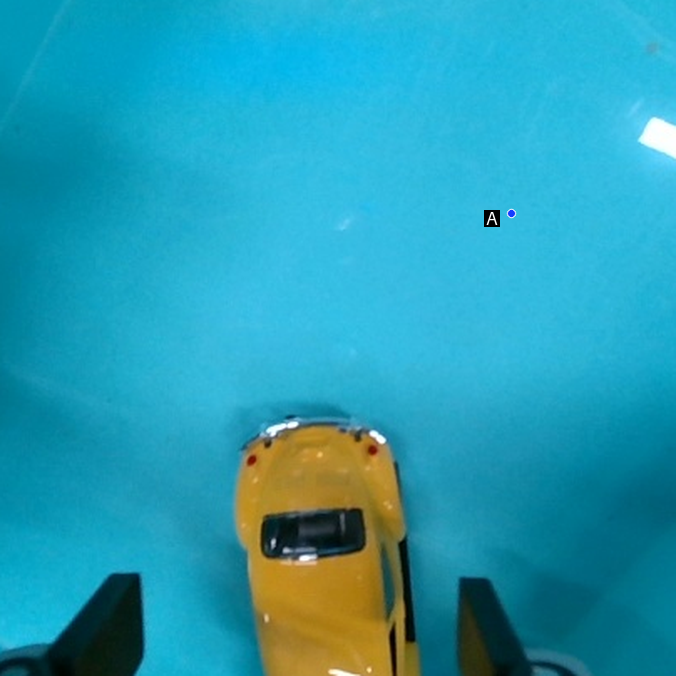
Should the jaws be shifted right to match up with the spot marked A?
yes
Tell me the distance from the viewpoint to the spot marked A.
169 mm
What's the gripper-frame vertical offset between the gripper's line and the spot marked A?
98 mm up
